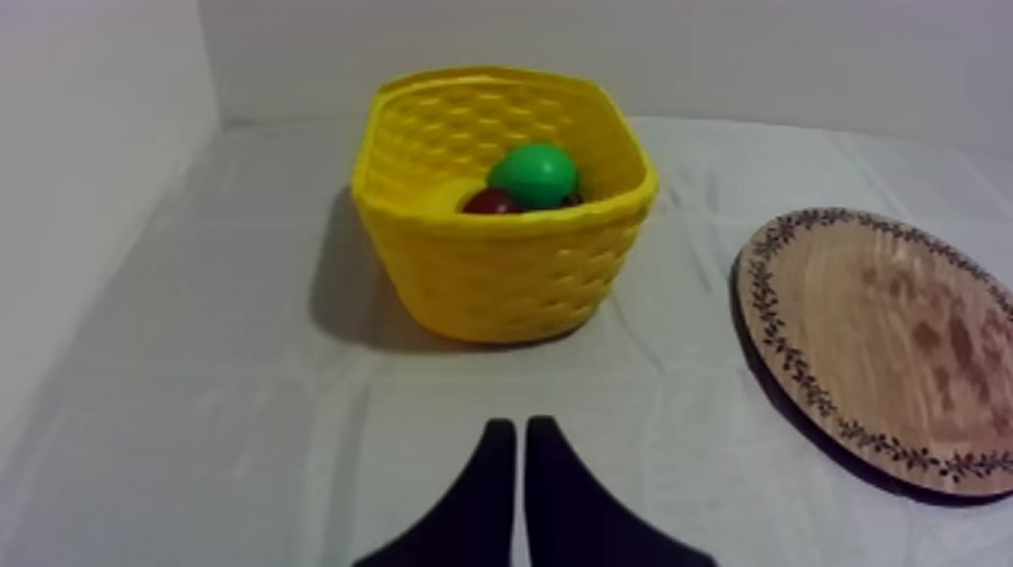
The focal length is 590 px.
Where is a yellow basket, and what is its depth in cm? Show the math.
Pixel: (501, 276)
Edges: (358, 205), (650, 205)
Size in pixels = 650 - 358 = 292 px
Physical size ≈ 16.2 cm
Distance = focal length · physical size / size in pixels = 590 · 16.2 / 292 = 32.7 cm
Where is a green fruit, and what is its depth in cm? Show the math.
Pixel: (535, 169)
Edges: (506, 156), (567, 193)
Size in pixels = √((567 - 506)² + (193 - 156)²) = 71 px
Physical size ≈ 5.5 cm
Distance = focal length · physical size / size in pixels = 590 · 5.5 / 71 = 45.7 cm
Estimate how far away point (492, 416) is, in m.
0.34
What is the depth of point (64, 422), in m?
0.31
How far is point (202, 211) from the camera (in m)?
0.50
